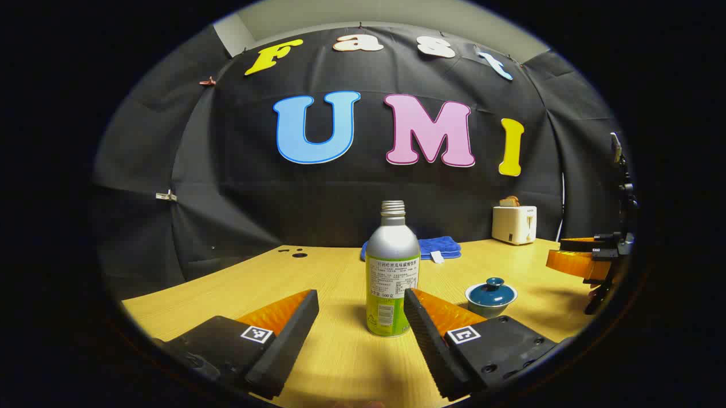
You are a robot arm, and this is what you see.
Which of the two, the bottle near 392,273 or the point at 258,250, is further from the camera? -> the point at 258,250
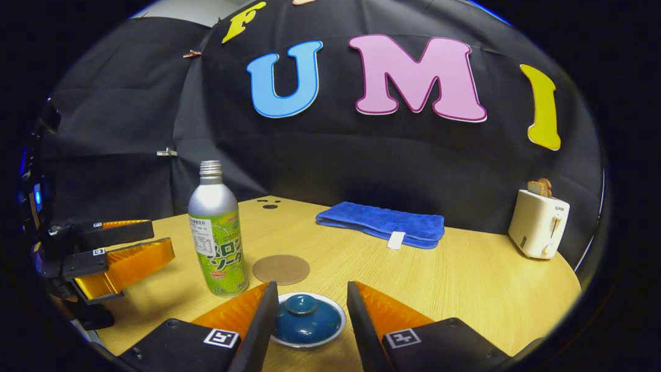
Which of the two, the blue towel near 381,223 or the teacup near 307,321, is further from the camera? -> the blue towel
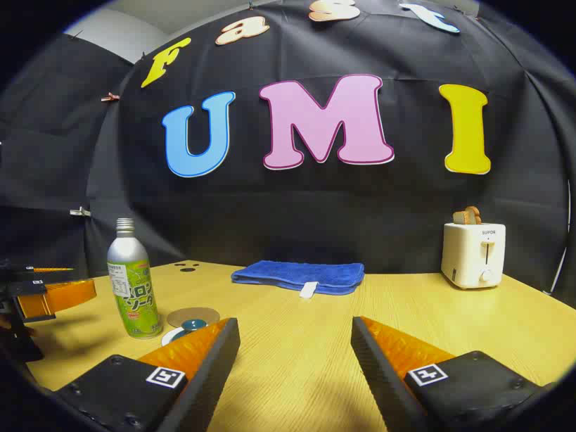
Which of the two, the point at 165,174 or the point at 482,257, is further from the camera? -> the point at 165,174
